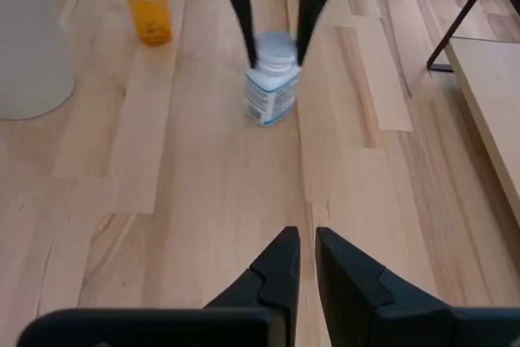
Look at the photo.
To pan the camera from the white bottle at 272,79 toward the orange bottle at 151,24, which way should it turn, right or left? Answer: left
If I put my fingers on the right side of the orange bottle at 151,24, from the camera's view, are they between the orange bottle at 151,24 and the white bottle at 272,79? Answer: yes
